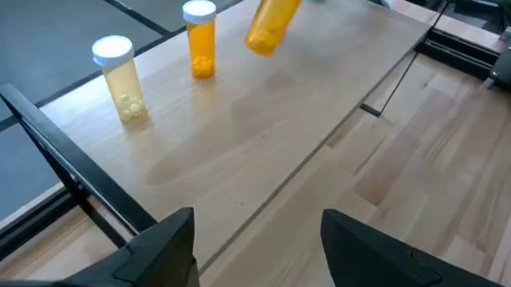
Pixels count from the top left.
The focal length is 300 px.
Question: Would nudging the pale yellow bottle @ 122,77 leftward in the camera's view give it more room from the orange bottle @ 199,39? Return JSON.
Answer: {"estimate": "yes"}

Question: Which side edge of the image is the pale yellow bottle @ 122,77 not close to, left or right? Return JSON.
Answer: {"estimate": "right"}

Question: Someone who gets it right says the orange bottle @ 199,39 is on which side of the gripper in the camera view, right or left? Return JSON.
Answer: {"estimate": "left"}

